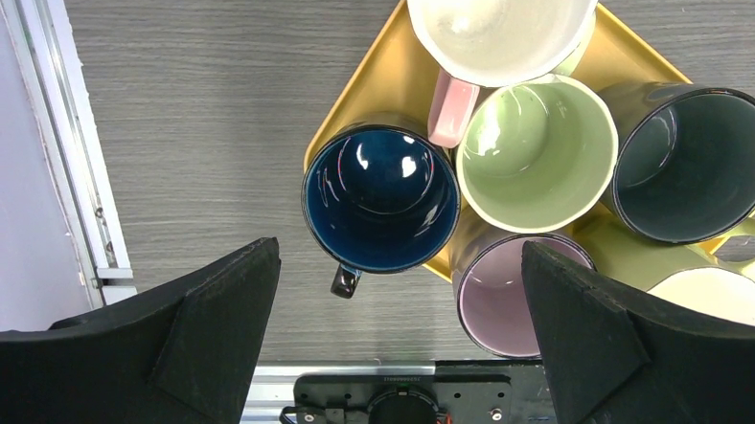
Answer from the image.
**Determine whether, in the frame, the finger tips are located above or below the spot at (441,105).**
Below.

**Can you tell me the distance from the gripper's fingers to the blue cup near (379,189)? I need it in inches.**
7 in.

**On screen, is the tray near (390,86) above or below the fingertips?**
Above.

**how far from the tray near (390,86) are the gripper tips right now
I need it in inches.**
7 in.

